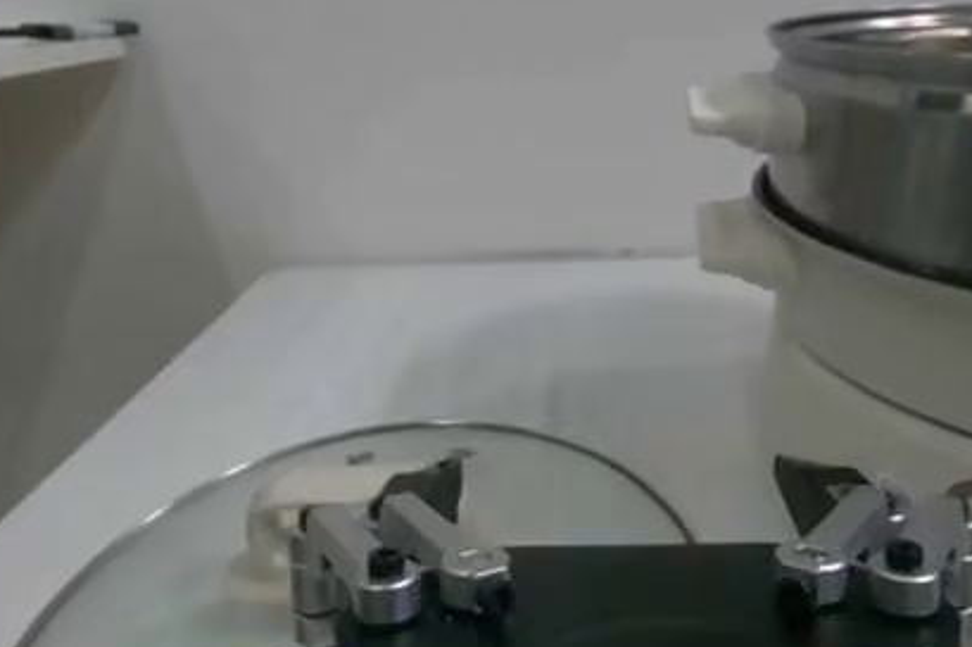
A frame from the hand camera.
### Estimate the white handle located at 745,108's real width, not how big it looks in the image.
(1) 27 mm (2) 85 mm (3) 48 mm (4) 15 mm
3

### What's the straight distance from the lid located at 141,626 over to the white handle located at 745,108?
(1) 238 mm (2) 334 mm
2

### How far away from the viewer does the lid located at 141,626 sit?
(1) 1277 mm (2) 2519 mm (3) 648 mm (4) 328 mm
4

